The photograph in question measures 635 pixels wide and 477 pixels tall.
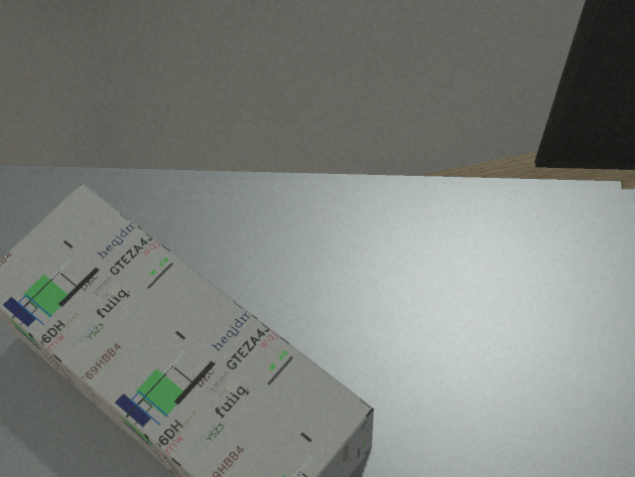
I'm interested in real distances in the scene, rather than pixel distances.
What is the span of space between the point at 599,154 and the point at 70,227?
1.739ft

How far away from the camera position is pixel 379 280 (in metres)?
0.551

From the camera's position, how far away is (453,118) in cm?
207.6

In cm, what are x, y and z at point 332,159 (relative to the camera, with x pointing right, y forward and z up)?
(3.4, 203.8, 17.4)

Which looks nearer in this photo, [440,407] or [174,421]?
[174,421]

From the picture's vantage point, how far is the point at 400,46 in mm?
2177

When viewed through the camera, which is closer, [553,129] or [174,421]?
[174,421]

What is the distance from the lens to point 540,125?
6.753ft

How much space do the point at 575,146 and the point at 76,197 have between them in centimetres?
49.8

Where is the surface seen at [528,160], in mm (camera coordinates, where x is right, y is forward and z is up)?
(222, 972, 82)

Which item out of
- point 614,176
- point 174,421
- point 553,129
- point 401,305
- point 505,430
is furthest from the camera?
point 614,176

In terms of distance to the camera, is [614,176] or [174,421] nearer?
[174,421]

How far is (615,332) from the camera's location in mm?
530

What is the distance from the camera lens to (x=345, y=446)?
1.437 feet

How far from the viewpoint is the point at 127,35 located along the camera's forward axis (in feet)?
7.296

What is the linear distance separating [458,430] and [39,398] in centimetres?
23.7

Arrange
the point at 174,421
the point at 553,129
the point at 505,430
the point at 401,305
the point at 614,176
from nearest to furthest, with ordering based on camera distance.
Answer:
the point at 174,421, the point at 505,430, the point at 401,305, the point at 553,129, the point at 614,176

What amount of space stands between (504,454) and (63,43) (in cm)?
195.1

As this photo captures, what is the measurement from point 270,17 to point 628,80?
1.583 meters

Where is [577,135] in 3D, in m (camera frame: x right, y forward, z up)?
(0.231, 0.819, 0.091)

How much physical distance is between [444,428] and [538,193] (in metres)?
0.163

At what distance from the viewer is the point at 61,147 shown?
2080mm

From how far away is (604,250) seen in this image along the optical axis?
21.83 inches
